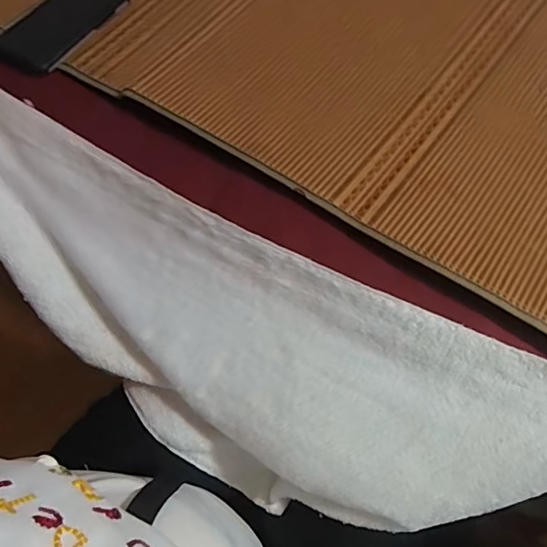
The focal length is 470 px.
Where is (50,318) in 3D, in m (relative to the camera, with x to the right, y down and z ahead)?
(-0.211, 0.047, 0.463)

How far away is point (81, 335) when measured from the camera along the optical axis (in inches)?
18.23

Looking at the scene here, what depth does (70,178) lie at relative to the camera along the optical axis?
45.9cm

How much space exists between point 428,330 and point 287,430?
14.2 centimetres

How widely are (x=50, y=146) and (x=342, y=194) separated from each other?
0.27 metres

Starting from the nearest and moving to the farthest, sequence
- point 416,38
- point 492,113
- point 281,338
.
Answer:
point 281,338 < point 492,113 < point 416,38

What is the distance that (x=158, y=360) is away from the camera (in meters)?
0.43

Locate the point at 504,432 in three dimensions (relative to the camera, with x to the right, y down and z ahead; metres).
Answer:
(0.181, 0.125, 0.344)

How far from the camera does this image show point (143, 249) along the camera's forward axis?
18.13 inches

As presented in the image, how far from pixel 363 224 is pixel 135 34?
37.2 centimetres

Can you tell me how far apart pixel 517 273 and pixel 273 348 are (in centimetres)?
24.2

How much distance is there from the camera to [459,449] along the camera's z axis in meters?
0.35

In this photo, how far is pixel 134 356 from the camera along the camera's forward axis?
44.7cm

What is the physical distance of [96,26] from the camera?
2.041 ft

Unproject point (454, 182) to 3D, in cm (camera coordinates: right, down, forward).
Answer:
(19.4, -9.2, 51.5)

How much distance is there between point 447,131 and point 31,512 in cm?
52.7

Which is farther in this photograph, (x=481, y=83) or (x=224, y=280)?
(x=481, y=83)

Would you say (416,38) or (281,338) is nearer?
(281,338)

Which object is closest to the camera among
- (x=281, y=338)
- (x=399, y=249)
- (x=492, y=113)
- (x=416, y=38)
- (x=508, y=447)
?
(x=508, y=447)

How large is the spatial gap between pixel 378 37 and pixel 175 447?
0.56 meters

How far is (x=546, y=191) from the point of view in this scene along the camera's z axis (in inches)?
20.14

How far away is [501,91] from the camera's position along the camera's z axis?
58.0cm

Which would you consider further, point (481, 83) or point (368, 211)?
point (481, 83)
